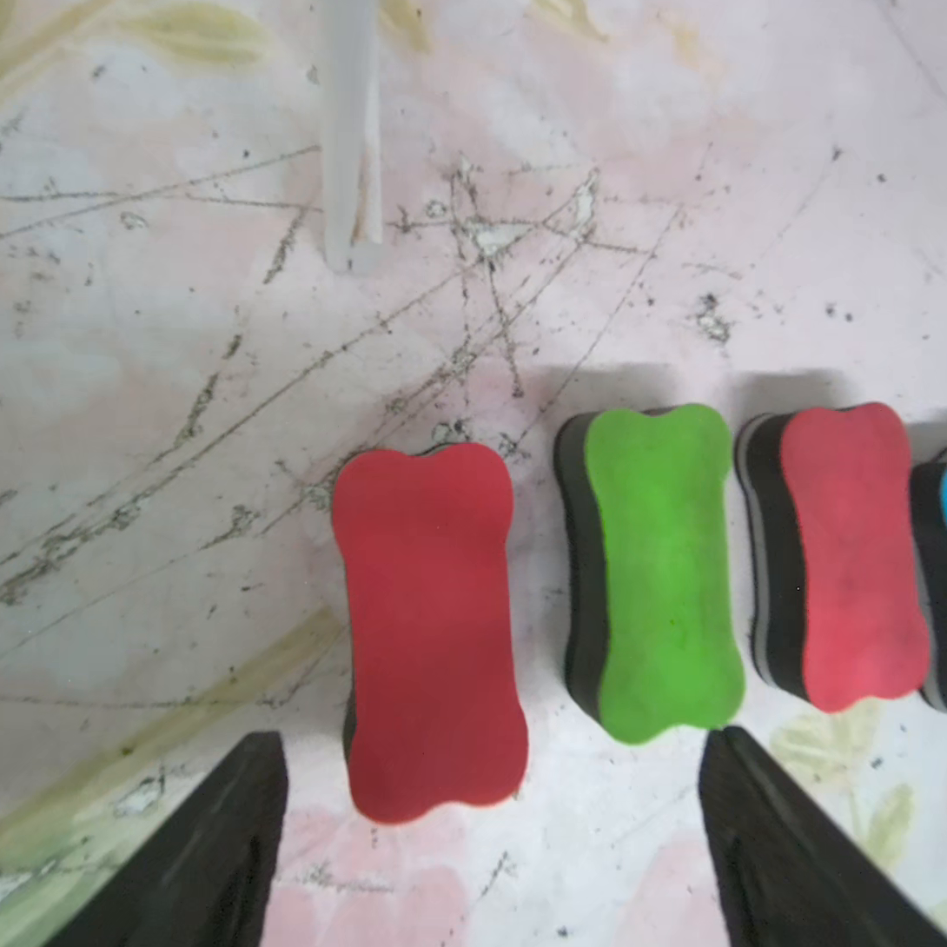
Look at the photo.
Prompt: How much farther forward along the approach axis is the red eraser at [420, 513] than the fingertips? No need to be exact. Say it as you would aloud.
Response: four centimetres

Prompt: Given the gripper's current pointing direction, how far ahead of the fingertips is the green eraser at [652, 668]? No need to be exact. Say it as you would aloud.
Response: three centimetres

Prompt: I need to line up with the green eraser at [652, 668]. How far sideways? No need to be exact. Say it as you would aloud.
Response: right four centimetres

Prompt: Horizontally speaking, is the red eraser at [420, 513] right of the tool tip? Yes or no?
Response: no

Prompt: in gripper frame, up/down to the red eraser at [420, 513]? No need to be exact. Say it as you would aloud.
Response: up two centimetres

